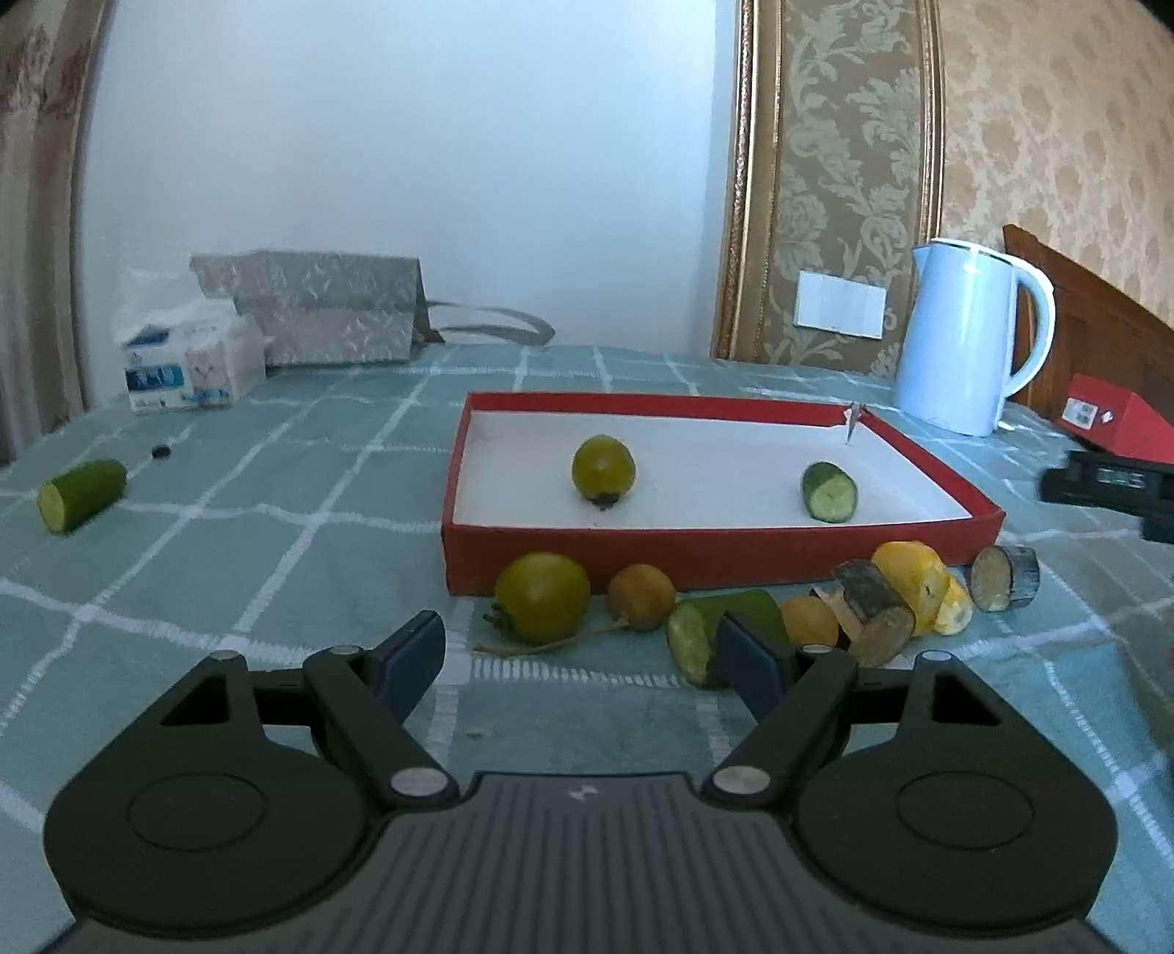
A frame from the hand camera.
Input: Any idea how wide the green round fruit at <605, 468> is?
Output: The green round fruit at <605, 468>: about 35mm.
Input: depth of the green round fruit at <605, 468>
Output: I'd say 294mm.
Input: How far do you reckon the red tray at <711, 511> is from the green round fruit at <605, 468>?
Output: It's about 66mm.
